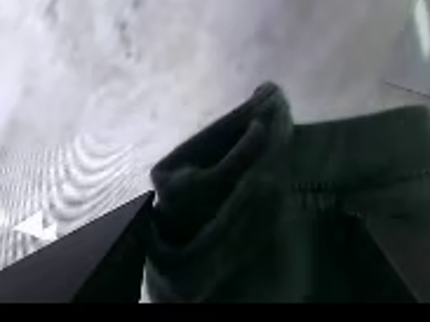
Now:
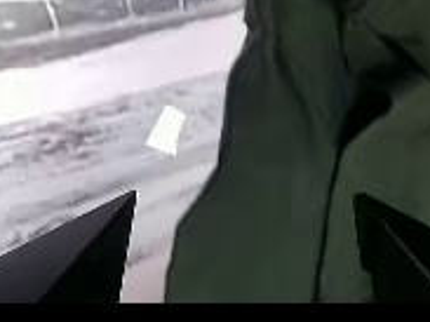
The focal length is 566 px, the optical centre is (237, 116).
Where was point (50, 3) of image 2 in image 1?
out of view
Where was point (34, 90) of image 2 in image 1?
out of view
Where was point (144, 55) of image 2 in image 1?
out of view
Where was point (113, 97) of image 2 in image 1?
out of view
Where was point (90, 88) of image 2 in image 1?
out of view
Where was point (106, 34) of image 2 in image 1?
out of view
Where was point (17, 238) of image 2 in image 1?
out of view
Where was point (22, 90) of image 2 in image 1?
out of view
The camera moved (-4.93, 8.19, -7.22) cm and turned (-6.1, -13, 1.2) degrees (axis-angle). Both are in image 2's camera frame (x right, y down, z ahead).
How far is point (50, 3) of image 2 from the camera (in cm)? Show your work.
Match in image 1: out of view, so can't triangulate
Estimated depth: about 18.4 cm
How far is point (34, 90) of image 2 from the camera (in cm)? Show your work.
Match in image 1: out of view, so can't triangulate
Estimated depth: about 19.1 cm
